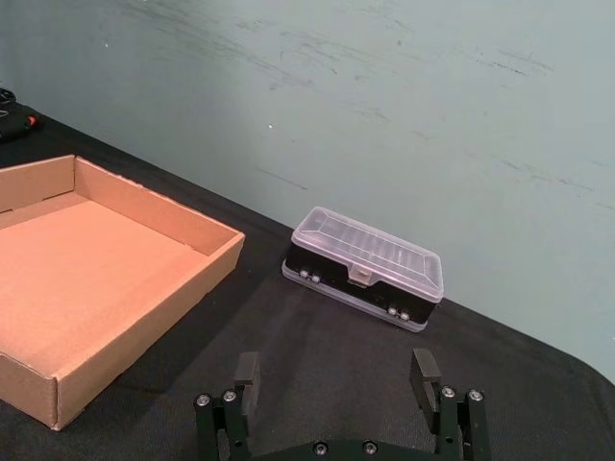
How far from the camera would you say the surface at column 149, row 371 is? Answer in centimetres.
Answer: 24.4 centimetres
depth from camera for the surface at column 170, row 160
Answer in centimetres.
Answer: 82.9 centimetres
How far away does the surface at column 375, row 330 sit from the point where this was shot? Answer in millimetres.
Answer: 352 millimetres
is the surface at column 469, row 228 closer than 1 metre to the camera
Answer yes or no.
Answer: Yes
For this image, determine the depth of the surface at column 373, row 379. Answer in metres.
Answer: 0.299 metres
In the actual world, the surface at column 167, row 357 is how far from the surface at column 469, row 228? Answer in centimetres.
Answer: 56.1 centimetres
